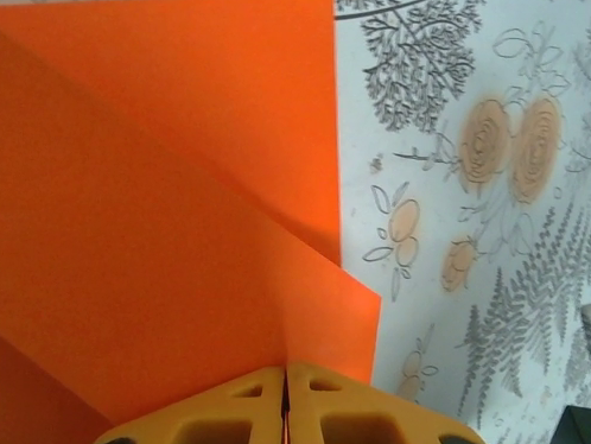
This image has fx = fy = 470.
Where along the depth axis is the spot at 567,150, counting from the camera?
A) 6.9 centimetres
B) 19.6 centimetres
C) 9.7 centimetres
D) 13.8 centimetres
B
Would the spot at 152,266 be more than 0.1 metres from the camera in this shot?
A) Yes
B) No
B
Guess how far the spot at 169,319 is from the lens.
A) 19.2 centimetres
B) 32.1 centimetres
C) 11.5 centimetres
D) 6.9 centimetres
D
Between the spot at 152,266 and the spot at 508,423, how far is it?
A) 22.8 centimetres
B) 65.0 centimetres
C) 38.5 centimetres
A
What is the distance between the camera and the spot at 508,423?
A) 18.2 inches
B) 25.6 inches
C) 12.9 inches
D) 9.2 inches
D
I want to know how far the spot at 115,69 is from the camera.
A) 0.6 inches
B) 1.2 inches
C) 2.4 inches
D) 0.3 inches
C
